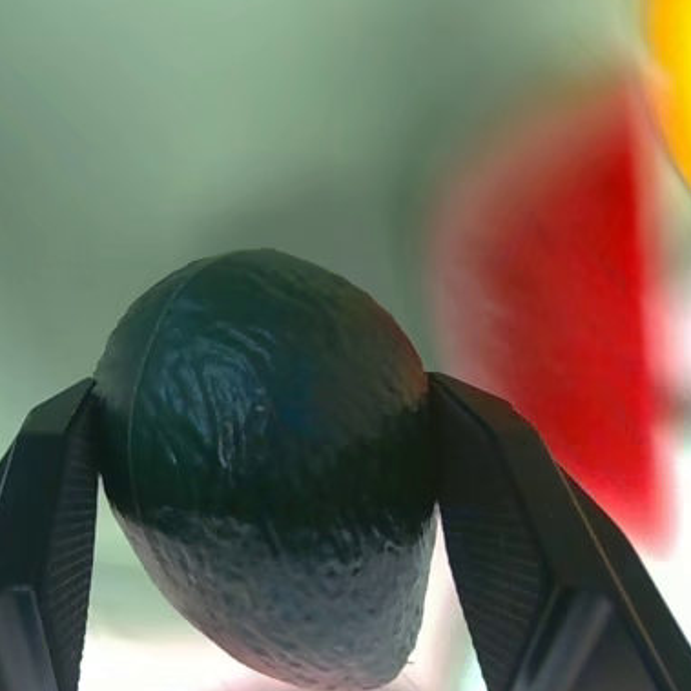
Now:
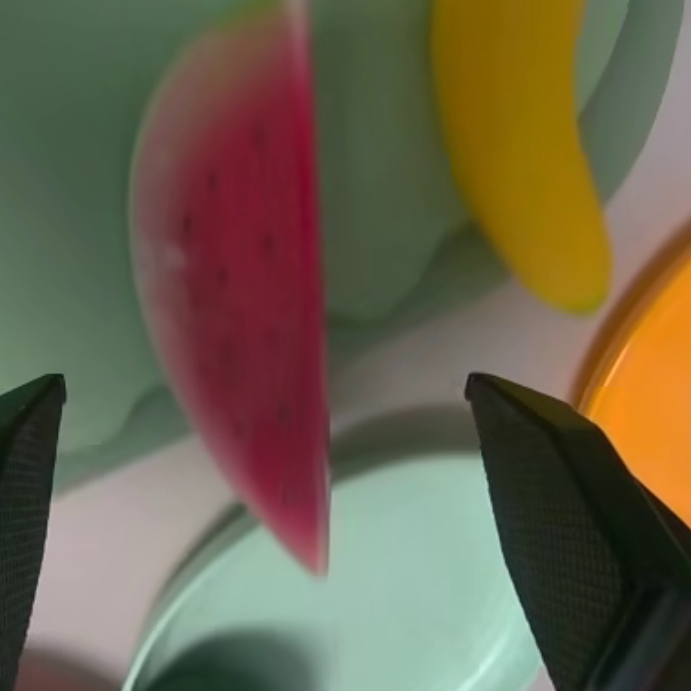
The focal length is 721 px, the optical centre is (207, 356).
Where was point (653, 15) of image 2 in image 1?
out of view
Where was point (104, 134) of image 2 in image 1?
[385, 213]
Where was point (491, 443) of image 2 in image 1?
on the gripper
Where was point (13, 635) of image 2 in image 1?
on the gripper
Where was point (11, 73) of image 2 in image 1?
[309, 179]
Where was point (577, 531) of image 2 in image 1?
on the gripper
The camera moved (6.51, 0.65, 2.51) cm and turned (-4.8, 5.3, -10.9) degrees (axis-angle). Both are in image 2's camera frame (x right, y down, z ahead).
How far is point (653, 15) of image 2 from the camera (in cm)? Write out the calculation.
Same point in image 1: out of view, so can't triangulate
Estimated depth ≈ 20.3 cm
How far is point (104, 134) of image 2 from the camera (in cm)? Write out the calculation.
Same point in image 1: (385, 213)
Lens distortion: small
Corrected for the turn = (385, 213) rotated by (4.8, -5.3, 10.9) degrees = (348, 183)
Parallax in x = 348 - 104 = 244 px
Pixels from centre = 348 - 207 = 141 px
Depth = (focal length · move right - pixels from centre · move ahead) / parallax = (721 · 6.51 - 141 · 2.51) / 244 = (4693.71 - 353.91) / 244 = 4339.8 / 244 = 17.8 cm
